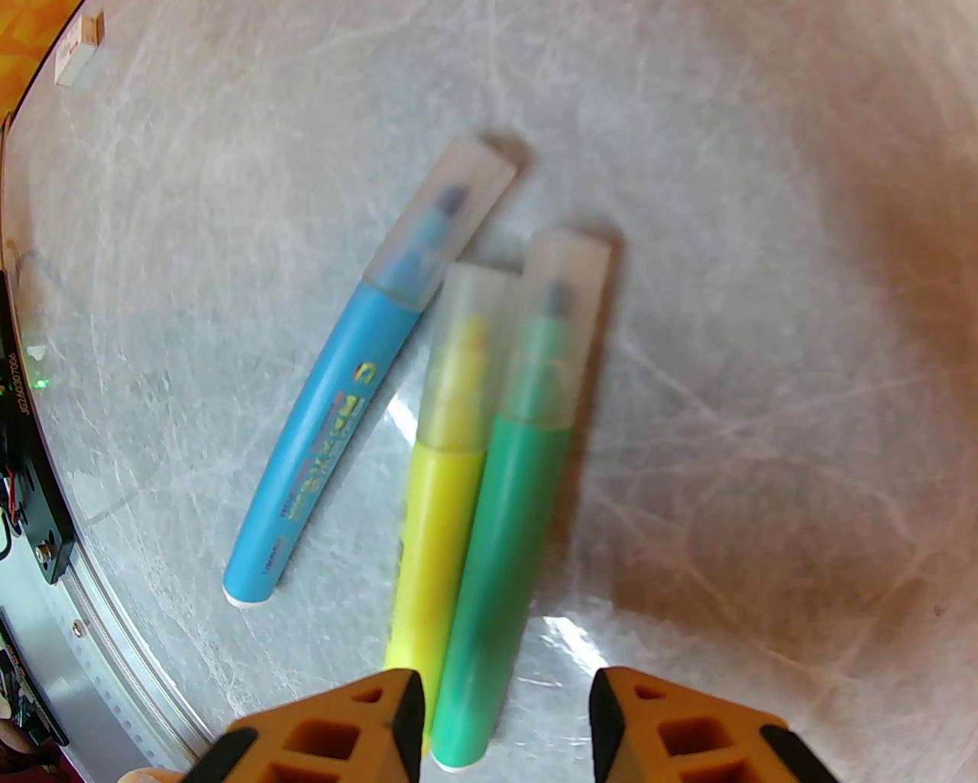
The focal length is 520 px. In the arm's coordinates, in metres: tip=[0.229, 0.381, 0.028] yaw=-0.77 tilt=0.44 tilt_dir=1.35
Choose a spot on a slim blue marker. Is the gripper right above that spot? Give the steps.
Slim blue marker: at (321, 451)
Going straight down, the gripper lands at: (521, 636)
Offset right in the image ≈ -0.047 m
Offset up in the image ≈ 0.040 m
Image right, in the arm's axes = (cos(yaw), sin(yaw)) = (cos(-0.77), sin(-0.77)) = (0.718, -0.696)
Image up, in the arm's axes = (-sin(yaw), cos(yaw)) = (0.696, 0.718)
Move = offset right * image right + offset up * image up = -0.047 * (0.718, -0.696) + 0.040 * (0.696, 0.718) = (-0.006, 0.061) m
Target = tip + move = (0.229, 0.381) + (-0.006, 0.061) = (0.223, 0.442) m
Length of the move = sqrt((-0.006)^2 + 0.061^2) = 0.061 m
Lined up (within 0.02 m)? 0.061 >= 0.02, so no
